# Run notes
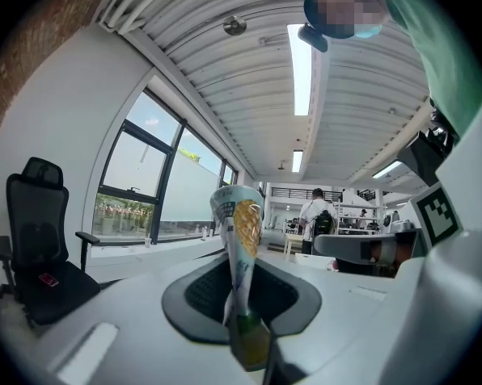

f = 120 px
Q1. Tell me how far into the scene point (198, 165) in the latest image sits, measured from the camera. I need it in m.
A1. 2.5

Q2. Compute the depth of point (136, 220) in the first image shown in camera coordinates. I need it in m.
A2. 1.3

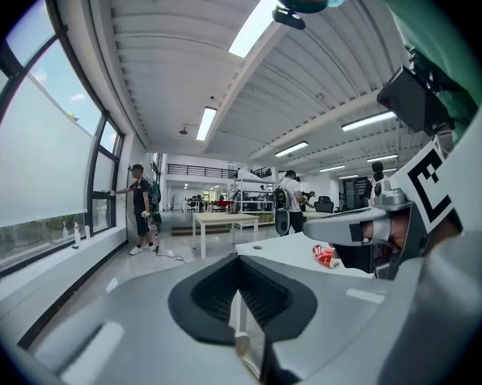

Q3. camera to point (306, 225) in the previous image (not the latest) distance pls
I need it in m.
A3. 1.7

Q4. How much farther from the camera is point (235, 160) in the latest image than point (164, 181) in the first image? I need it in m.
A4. 2.9

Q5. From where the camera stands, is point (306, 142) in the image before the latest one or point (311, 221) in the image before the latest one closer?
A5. point (311, 221) in the image before the latest one

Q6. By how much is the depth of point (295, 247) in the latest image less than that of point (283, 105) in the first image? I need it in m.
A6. 1.1

